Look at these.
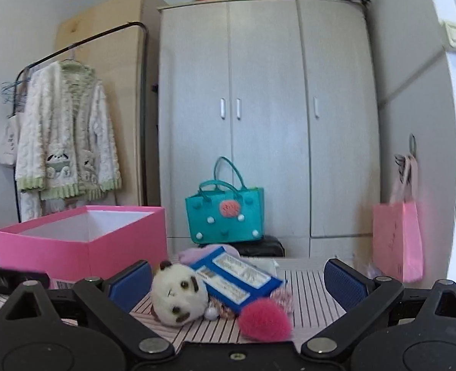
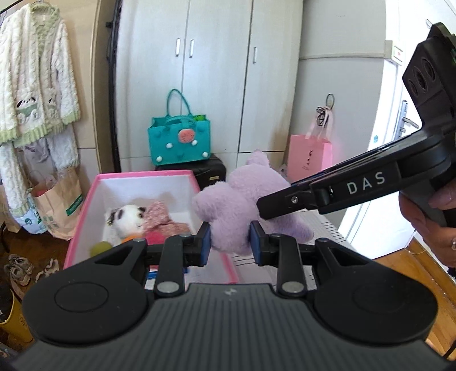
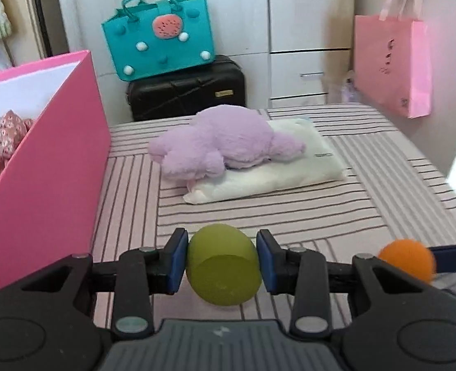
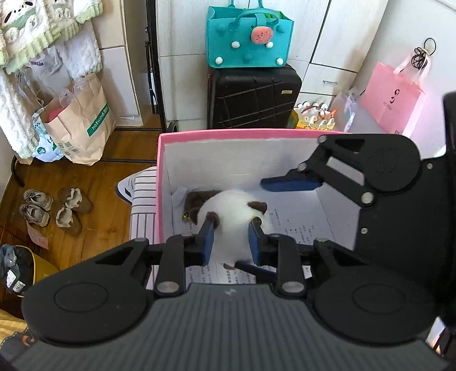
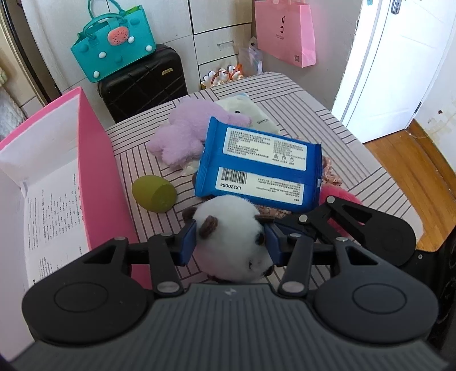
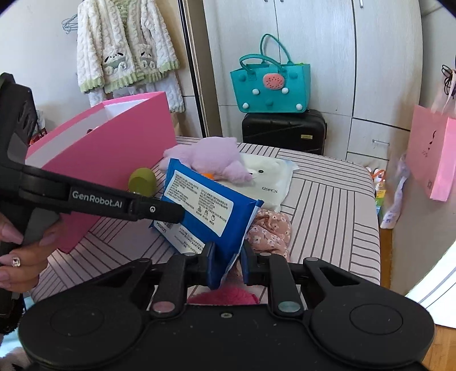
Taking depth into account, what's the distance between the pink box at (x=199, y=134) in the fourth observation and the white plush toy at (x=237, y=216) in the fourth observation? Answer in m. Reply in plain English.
It's about 0.076 m.
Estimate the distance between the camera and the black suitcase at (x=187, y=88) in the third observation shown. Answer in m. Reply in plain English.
That's 0.819 m.
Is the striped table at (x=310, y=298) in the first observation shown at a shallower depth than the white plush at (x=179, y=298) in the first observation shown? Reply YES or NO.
NO
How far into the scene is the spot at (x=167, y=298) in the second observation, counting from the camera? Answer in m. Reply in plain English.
About 0.055 m from the camera.
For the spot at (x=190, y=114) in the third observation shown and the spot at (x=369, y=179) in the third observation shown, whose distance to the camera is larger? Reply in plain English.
the spot at (x=190, y=114) in the third observation shown
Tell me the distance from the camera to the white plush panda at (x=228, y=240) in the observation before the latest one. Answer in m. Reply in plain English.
Roughly 0.143 m from the viewpoint.
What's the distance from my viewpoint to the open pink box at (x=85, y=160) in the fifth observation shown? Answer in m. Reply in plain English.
Close to 0.151 m.
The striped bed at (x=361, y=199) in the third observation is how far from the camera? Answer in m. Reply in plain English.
About 0.246 m.
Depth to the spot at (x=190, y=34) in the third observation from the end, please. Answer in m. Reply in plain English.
Somewhere near 0.690 m.
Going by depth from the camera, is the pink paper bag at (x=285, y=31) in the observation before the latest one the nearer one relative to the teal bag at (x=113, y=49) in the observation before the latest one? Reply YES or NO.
NO
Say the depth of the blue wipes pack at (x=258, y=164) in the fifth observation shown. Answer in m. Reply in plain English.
0.208 m or so.
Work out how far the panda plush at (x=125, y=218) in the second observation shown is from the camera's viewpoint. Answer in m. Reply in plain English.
Somewhere near 0.335 m.
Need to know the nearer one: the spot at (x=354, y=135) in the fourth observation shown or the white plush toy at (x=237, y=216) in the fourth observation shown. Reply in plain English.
It looks like the spot at (x=354, y=135) in the fourth observation shown is nearer.
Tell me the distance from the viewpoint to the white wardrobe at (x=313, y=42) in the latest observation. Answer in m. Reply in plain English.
Close to 0.673 m.
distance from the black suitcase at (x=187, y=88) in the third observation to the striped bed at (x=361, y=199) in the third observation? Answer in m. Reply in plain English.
About 0.678 m, straight-line.
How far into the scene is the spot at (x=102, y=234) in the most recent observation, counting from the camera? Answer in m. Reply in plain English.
Estimated at 0.234 m.
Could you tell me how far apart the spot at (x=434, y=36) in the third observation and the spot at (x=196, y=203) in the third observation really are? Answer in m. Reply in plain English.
Around 0.756 m.
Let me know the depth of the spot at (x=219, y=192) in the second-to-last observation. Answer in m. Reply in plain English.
Close to 0.197 m.
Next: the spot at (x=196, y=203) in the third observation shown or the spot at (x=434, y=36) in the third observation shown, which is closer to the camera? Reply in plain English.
The spot at (x=196, y=203) in the third observation shown is closest.
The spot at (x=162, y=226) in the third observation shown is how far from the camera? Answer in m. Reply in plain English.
0.233 m, roughly.
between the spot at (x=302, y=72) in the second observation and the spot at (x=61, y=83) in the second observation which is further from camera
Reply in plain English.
That's the spot at (x=302, y=72) in the second observation.
